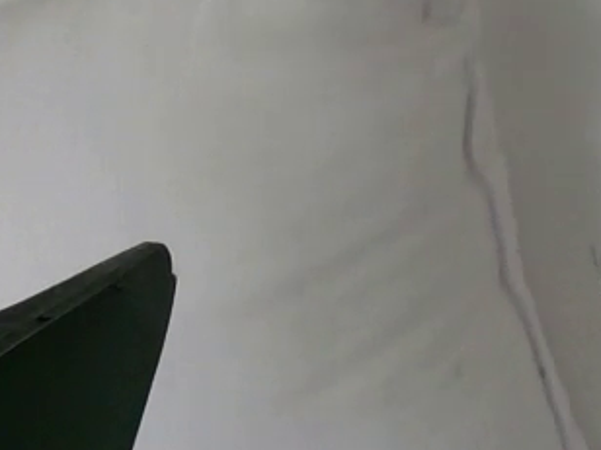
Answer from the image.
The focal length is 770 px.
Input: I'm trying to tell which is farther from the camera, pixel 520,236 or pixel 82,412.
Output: pixel 520,236
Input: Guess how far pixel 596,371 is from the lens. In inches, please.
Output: 14.6
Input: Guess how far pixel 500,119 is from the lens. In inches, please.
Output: 15.2
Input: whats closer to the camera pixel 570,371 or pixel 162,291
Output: pixel 162,291
